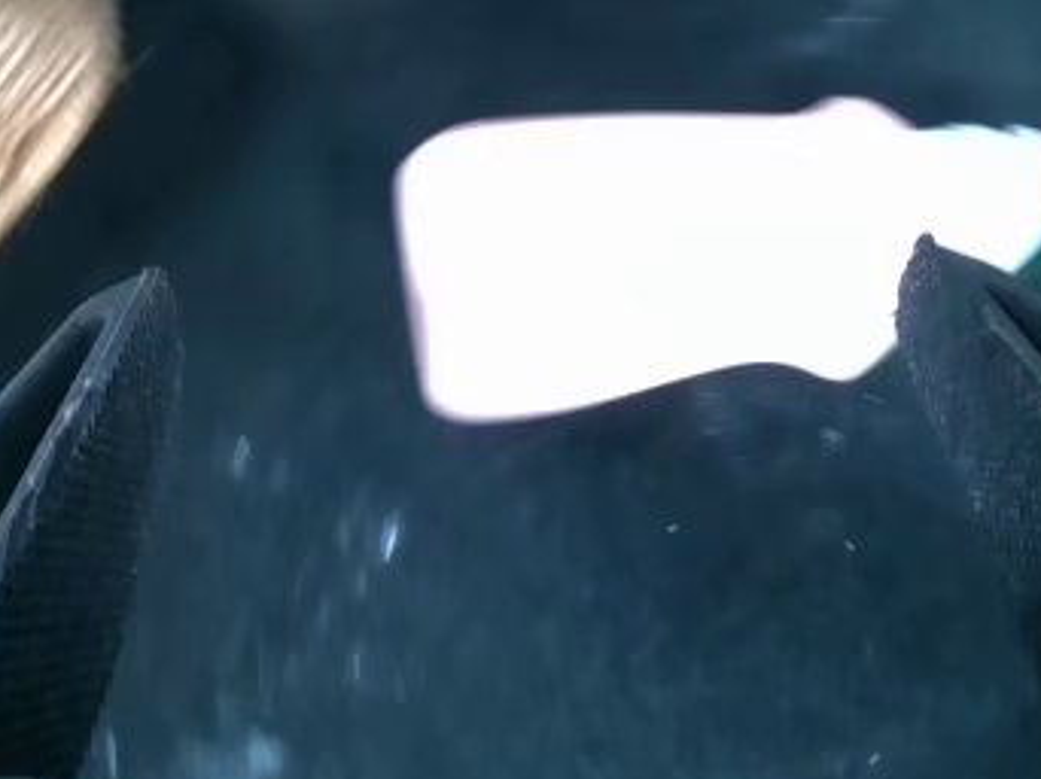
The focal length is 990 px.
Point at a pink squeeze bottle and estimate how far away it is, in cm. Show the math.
Pixel: (692, 266)
Edges: (722, 113), (747, 364)
Apparent size = √((747 - 722)² + (364 - 113)²) = 252 px
Actual size ≈ 4.6 cm
Distance from the camera = focal length × actual size / apparent size = 990 × 4.6 / 252 = 18.1 cm
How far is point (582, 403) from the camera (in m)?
0.186
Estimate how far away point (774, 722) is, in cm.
20.7
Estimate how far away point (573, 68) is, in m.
0.202
